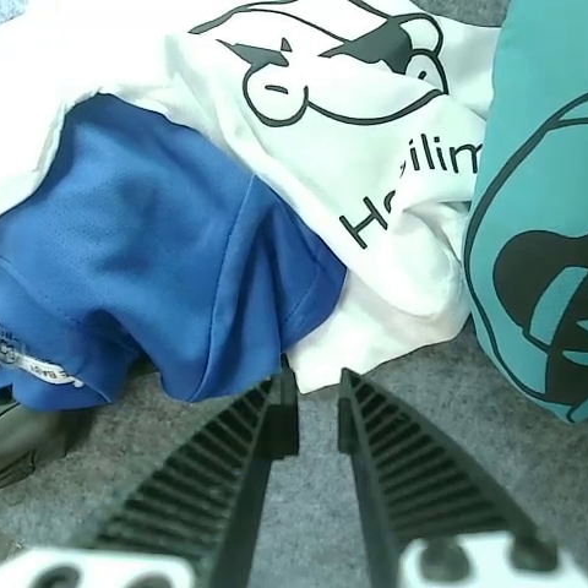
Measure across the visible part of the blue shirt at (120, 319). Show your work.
Physical size ≈ 12.1 cm
Edges: (56, 408), (236, 162)
Size in pixels = √((236 - 56)² + (408 - 162)²) = 305 px
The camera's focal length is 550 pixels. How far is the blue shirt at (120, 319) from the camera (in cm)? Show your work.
Depth = focal length · physical size / size in pixels = 550 · 12.1 / 305 = 21.8 cm
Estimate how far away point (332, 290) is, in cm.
24.8
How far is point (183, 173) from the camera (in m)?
0.216
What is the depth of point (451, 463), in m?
0.096
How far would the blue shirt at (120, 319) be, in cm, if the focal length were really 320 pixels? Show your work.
Depth = focal length · physical size / size in pixels = 320 · 12.1 / 305 = 12.7 cm
